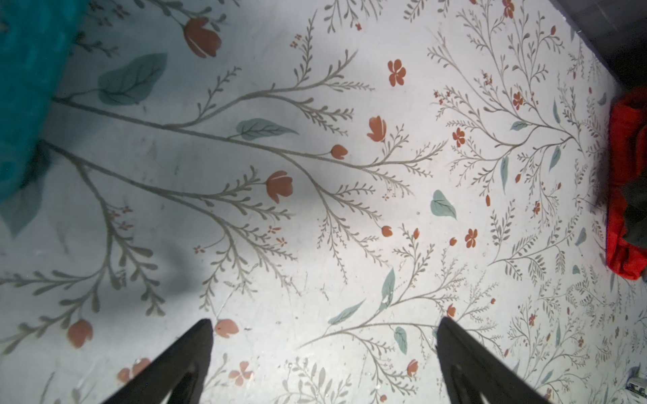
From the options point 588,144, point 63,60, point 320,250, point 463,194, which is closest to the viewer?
point 63,60

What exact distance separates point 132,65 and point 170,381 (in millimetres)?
115

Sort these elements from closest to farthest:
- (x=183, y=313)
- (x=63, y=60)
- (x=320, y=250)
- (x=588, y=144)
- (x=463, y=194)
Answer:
(x=63, y=60) → (x=183, y=313) → (x=320, y=250) → (x=463, y=194) → (x=588, y=144)

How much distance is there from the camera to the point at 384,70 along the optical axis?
0.493ft

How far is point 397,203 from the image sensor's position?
0.161 m

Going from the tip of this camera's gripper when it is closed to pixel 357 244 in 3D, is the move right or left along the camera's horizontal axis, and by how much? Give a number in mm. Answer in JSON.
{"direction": "right", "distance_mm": 23}

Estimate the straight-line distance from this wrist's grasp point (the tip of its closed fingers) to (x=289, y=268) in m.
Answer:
0.043

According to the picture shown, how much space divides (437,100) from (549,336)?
29.6cm

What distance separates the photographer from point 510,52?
206mm

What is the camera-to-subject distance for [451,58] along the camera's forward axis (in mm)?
175

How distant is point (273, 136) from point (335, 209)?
0.178ft

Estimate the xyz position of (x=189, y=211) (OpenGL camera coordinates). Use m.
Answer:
(-0.064, -0.004, -0.108)

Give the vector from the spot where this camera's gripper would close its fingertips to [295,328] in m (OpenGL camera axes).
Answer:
(-0.016, -0.019, -0.039)

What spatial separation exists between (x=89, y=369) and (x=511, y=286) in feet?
1.034

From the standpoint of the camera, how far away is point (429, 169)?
6.76 inches

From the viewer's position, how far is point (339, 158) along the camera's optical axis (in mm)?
140

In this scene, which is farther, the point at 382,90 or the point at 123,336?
the point at 382,90

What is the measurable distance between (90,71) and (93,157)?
32 millimetres

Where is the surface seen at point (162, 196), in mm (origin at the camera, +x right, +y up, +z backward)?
(-73, 3, -104)

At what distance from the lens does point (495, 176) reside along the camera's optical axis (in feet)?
0.675

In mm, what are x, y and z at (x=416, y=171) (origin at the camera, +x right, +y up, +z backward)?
(68, 21, -166)

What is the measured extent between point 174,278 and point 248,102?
88 mm

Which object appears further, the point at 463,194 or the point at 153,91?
the point at 463,194

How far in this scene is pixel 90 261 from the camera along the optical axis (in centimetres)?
9.4

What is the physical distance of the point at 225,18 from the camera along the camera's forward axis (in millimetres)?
110

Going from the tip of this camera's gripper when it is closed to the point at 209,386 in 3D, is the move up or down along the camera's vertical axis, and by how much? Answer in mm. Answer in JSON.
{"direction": "down", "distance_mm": 37}

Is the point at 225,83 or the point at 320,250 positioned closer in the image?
the point at 225,83
